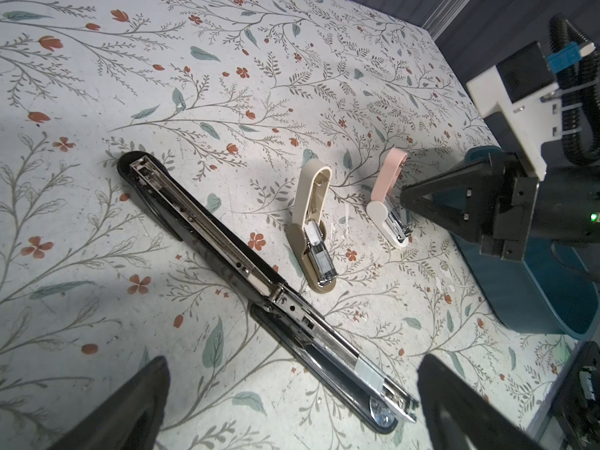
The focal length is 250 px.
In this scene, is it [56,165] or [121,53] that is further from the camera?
[121,53]

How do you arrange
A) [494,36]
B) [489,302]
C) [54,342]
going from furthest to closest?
[494,36]
[489,302]
[54,342]

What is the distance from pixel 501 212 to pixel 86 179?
0.320 metres

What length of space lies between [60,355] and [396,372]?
0.257m

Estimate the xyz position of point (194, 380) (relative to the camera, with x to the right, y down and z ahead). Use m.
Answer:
(-0.071, 0.097, 0.167)

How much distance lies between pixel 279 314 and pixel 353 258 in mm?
114

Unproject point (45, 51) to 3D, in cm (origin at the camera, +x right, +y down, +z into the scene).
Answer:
(-21.1, -13.4, 20.3)

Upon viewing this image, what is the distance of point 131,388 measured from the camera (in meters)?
0.074

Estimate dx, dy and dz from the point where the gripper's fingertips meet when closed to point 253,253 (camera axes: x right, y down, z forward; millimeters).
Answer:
(-33, -31, 99)

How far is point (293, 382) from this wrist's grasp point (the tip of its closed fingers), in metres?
0.120

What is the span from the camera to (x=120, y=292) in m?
0.166

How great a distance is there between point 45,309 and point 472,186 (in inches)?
12.79

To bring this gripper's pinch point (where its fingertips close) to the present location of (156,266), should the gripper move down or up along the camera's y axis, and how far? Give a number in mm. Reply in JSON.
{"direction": "up", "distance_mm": 22}

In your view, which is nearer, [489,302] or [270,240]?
[270,240]

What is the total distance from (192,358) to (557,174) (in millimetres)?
308

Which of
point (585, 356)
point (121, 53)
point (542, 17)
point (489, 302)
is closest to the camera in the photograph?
point (121, 53)

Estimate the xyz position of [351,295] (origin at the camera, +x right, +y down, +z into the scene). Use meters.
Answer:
(0.050, 0.065, 0.252)

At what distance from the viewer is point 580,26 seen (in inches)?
20.44

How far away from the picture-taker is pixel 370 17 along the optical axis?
0.544 m

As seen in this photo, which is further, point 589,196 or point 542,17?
point 542,17

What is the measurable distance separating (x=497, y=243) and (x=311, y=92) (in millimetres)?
271

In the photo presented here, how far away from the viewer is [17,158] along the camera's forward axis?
16.7cm

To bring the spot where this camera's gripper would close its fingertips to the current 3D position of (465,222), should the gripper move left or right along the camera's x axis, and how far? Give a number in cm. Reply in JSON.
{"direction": "right", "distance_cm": 15.8}

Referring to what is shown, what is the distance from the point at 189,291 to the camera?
0.611 feet

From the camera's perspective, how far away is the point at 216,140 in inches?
9.74

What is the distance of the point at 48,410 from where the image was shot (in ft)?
0.435

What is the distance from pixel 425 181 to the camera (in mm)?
261
